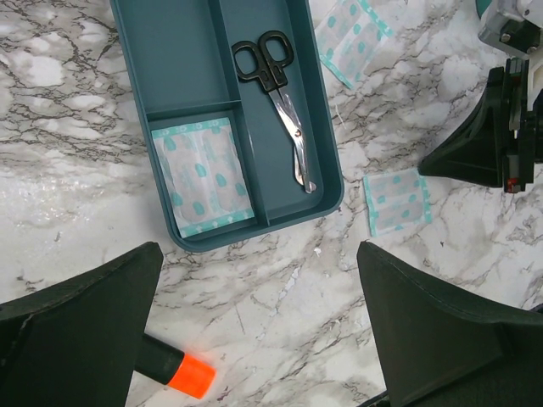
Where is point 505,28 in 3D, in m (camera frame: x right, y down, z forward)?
(0.158, -0.123, 0.226)

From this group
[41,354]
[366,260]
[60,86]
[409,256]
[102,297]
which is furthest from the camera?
[409,256]

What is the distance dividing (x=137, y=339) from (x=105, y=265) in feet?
0.108

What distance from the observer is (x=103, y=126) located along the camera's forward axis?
0.247m

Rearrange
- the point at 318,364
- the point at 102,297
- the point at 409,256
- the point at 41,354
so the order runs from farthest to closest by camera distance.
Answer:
the point at 409,256 → the point at 318,364 → the point at 102,297 → the point at 41,354

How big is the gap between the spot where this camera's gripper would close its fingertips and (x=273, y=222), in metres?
0.136

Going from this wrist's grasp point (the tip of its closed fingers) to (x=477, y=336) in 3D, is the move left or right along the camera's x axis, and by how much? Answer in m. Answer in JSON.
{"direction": "right", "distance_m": 0.046}

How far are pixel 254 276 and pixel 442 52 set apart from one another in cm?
33.7

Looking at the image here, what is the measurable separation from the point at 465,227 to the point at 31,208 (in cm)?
44.6

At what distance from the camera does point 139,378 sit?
262mm

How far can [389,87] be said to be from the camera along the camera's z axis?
0.356m

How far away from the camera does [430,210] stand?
38.5cm

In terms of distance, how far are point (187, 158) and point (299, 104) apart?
0.116 metres

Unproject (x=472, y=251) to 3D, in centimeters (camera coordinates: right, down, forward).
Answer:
(25.0, 5.5, 41.6)

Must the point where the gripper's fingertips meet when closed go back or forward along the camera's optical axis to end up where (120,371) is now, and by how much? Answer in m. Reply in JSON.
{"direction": "back", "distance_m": 0.039}

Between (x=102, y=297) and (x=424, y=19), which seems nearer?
(x=102, y=297)

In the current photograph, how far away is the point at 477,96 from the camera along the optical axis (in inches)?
16.24

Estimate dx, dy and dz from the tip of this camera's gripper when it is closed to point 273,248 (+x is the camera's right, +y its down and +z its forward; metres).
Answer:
(0.006, 0.019, 0.157)

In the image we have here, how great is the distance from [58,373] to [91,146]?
205mm

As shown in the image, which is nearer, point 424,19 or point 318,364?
point 318,364

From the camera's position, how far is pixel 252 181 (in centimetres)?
28.7

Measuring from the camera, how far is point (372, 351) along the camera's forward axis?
0.357 m

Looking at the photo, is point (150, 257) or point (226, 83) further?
point (226, 83)

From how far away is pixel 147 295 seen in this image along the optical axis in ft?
0.438

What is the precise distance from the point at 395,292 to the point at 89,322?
0.091 metres

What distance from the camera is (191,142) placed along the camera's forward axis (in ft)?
0.896

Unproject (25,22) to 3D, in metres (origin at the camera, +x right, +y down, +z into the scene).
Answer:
(-0.171, -0.127, 0.227)
